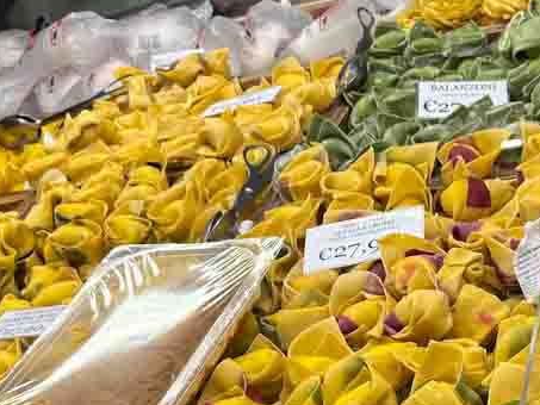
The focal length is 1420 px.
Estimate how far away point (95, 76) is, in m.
1.720
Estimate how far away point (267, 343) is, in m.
1.107
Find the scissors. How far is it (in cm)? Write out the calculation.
Location: (249, 191)
Edge pixels: (208, 241), (271, 147)
Apparent span = √((271 − 208)² + (241 − 147)²) = 113 px
Actual span ≈ 10.8 cm
Depth = focal length × actual span / apparent span = 1420 × 10.8 / 113 = 135.7 cm
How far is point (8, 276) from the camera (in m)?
1.324
